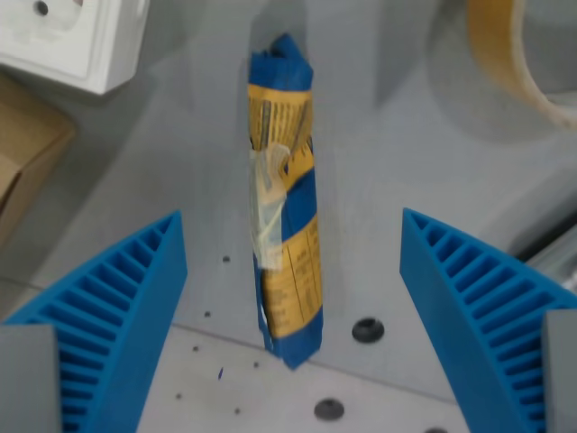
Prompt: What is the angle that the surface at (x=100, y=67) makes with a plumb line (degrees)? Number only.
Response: 59

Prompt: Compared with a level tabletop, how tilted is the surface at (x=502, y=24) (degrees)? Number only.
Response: 88

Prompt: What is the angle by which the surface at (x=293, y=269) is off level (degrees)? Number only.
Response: 39

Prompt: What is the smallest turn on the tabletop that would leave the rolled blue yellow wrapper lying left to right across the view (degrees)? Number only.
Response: 87

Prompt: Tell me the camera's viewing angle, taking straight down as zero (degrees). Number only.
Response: 24

